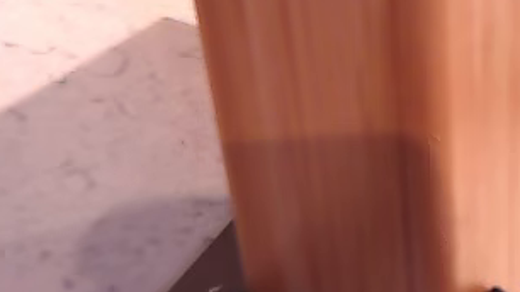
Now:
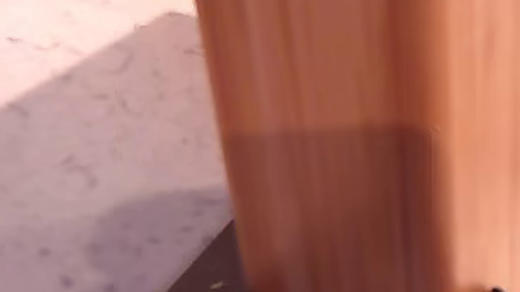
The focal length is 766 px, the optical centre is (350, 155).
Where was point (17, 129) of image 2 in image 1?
[15, 133]
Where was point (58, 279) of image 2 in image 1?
[59, 281]
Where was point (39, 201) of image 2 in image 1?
[39, 203]
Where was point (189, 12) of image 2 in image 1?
[183, 17]
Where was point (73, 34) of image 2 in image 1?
[69, 39]
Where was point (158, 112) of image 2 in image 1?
[155, 115]
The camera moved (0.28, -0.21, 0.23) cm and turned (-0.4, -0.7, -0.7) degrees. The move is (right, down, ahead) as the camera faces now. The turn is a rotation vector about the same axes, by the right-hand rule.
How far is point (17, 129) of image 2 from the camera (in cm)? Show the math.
In image 1: (15, 133)
Lens distortion: small
Without the rotation = (15, 133) rotated by (0.4, 0.7, 0.7) degrees = (26, 124)
Parallax in x = 26 - 17 = 9 px, too small to triangulate
Estimated depth ~ 29.4 cm
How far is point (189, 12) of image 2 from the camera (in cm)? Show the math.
In image 1: (183, 17)
Lens distortion: small
Without the rotation = (183, 17) rotated by (0.4, 0.7, 0.7) degrees = (194, 10)
Parallax in x = 194 - 189 = 5 px, too small to triangulate
Estimated depth ~ 39.9 cm
